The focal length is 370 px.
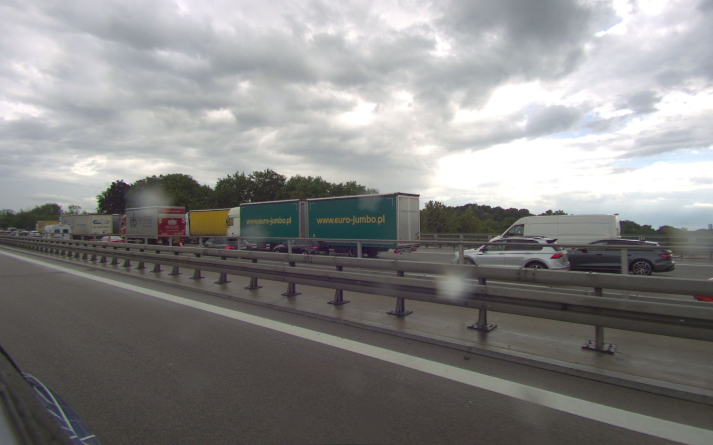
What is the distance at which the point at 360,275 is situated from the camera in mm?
9877

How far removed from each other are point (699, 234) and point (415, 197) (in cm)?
1731

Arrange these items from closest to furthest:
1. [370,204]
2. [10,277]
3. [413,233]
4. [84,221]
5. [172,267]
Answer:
[172,267], [10,277], [413,233], [370,204], [84,221]

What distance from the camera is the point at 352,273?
10.1 meters

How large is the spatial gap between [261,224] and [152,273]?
1875 cm

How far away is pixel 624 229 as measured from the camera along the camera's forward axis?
1826 centimetres

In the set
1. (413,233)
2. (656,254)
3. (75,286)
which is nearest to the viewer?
(75,286)

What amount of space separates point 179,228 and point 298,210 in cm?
1469

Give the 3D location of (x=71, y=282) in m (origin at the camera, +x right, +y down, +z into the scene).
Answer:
(-7.83, 1.66, 10.37)

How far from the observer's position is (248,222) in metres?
31.5

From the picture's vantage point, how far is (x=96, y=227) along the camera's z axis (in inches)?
1913

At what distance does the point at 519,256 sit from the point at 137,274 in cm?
1314

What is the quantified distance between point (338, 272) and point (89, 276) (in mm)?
8072

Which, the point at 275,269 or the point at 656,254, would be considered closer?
the point at 275,269

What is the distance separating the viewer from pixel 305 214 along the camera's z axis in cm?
2733

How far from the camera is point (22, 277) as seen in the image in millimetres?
11462

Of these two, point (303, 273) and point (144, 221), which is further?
point (144, 221)

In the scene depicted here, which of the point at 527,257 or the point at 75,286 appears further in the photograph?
the point at 527,257

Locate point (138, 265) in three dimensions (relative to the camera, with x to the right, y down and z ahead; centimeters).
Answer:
(-796, 160, 1387)

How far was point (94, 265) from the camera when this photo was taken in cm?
1427

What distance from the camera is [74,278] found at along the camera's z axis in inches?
440

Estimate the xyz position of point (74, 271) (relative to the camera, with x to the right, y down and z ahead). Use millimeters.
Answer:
(-9781, 1736, 13095)

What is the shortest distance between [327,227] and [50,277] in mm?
15830
